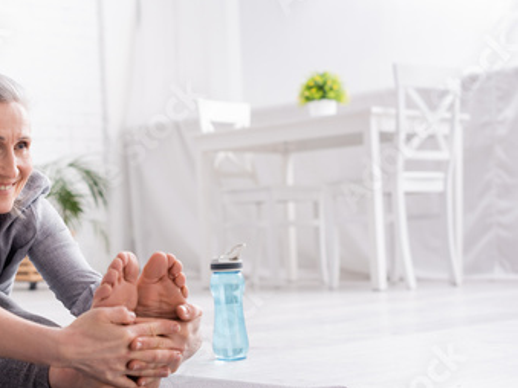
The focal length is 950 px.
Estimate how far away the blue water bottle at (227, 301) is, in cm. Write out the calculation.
Opposite edges: (230, 248), (234, 361)
Actual size ≈ 24.8 cm
Apparent size = √((234 - 230)² + (361 - 248)²) = 113 px
Depth = focal length × actual size / apparent size = 950 × 24.8 / 113 = 208.5 cm
